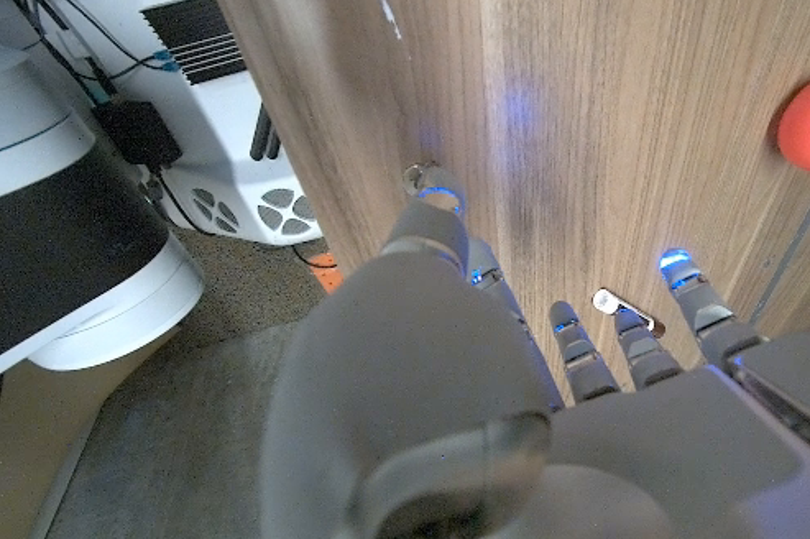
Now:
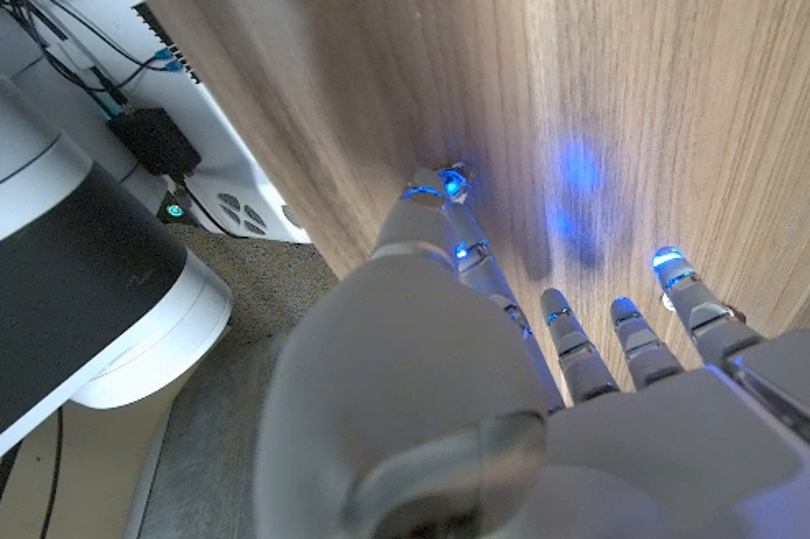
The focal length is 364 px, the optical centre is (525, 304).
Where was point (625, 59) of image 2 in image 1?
[554, 106]
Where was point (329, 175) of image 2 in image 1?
[332, 158]
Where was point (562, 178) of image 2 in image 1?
[509, 185]
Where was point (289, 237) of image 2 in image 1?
[263, 238]
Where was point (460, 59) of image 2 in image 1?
[437, 90]
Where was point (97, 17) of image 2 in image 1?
[102, 14]
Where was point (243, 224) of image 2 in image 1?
[215, 220]
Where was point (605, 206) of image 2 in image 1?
[543, 212]
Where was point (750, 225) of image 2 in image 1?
[661, 246]
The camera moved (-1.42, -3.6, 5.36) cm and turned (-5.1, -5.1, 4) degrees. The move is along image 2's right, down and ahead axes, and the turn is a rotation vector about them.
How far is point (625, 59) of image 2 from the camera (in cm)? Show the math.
Same point in image 1: (554, 106)
Lens distortion: small, but non-square pixels can throw off triangulation
Depth by eye ≈ 15.6 cm
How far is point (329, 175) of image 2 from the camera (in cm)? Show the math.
Same point in image 1: (332, 158)
Lens distortion: small, but non-square pixels can throw off triangulation
Depth by eye ≈ 14.3 cm
